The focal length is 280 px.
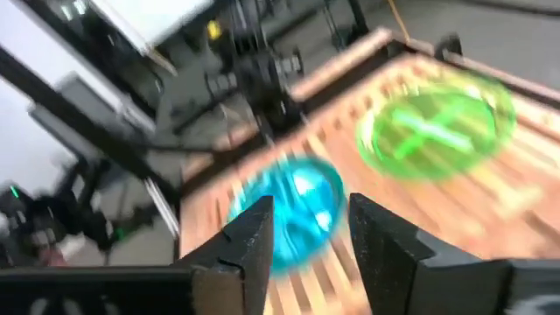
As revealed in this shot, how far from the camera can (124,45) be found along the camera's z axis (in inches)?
125.07

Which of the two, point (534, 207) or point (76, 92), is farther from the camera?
point (76, 92)

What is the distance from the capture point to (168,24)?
315.0 cm

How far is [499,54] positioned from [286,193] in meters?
2.20

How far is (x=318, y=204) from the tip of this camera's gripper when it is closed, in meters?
0.23

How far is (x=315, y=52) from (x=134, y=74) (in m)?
2.15

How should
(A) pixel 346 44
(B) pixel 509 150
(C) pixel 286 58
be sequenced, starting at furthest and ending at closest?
1. (A) pixel 346 44
2. (C) pixel 286 58
3. (B) pixel 509 150

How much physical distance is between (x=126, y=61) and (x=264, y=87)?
344.9 centimetres

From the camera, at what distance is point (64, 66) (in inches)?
116.22

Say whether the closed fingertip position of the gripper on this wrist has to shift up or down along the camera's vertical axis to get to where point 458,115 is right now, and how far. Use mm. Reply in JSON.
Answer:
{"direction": "up", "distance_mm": 68}

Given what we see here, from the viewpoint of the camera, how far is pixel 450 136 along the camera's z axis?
0.30 meters

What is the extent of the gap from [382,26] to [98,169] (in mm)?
2933

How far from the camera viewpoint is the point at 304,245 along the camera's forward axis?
30.6cm

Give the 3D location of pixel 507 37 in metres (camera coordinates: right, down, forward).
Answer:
(1.539, -0.841, 1.937)

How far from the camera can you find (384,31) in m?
0.87

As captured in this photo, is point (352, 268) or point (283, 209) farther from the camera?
point (283, 209)

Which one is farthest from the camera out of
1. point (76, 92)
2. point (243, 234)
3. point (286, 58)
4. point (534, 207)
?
point (76, 92)

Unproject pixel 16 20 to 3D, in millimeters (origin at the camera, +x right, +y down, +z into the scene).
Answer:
(-2575, -1328, 2705)

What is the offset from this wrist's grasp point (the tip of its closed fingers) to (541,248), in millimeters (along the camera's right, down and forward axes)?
(179, 47, 98)

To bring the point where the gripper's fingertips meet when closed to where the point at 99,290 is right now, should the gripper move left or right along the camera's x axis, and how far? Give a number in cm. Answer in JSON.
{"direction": "left", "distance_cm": 3.4}

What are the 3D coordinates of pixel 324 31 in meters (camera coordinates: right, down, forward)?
(0.476, -1.531, 3.408)

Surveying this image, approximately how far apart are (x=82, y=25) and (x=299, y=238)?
12.425 feet

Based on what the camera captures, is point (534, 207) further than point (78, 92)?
No

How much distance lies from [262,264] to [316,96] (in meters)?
0.78

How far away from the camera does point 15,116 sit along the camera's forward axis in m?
2.38

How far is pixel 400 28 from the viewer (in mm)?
2719

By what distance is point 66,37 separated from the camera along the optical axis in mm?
3053
